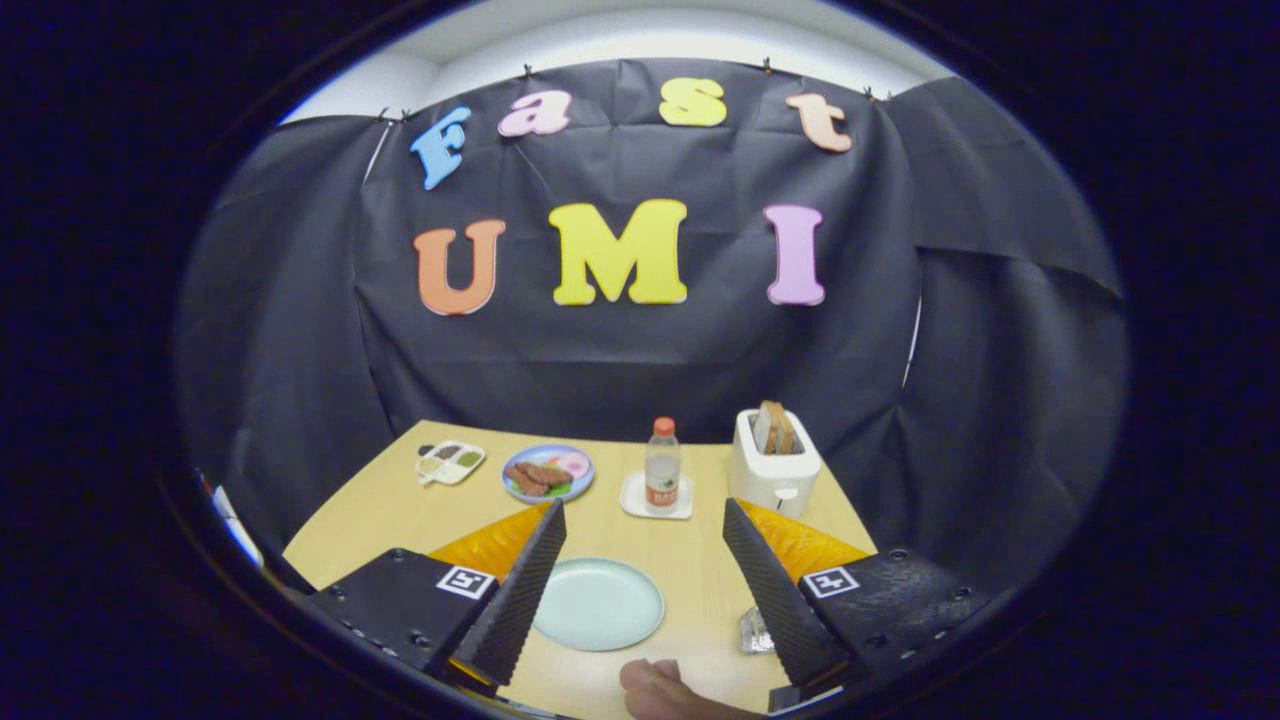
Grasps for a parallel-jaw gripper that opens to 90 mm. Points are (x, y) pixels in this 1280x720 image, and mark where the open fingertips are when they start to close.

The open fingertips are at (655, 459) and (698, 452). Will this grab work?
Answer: No

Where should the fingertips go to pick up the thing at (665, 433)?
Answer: [[645, 429], [688, 438]]

